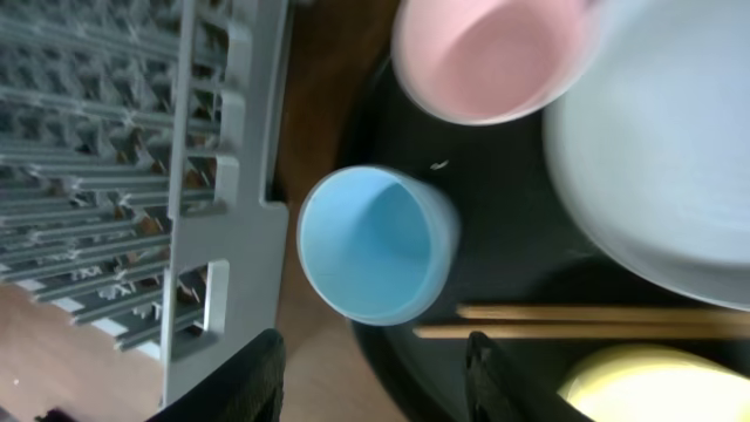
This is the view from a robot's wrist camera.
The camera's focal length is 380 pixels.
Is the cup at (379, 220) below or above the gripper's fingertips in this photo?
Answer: The cup at (379, 220) appears above the gripper's fingertips in the photo.
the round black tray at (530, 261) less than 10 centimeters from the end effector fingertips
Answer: no
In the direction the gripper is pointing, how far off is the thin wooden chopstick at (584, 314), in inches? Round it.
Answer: I'd say 4 inches.
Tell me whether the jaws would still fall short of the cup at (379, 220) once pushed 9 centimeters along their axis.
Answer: yes
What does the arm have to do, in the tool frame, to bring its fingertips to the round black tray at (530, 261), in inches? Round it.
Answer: The TCP reaches the round black tray at (530, 261) after a tool-frame translation of 4 inches to the right, 2 inches down and 5 inches forward.
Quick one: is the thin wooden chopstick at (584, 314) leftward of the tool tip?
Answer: no
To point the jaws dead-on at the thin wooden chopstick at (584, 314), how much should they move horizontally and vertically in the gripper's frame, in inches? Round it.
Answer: Move the gripper 5 inches to the right and 3 inches down.
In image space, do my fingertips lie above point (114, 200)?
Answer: No.
